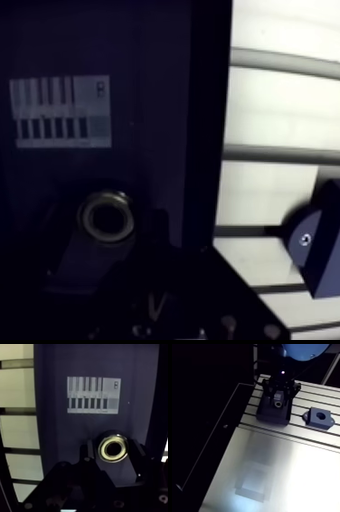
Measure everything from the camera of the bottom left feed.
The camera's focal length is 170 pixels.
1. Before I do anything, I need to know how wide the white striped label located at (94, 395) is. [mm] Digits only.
50
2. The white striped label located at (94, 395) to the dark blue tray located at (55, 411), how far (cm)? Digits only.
4.0
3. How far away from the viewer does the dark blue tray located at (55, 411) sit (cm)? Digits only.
16.4
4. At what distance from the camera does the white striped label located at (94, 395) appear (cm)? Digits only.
15.9
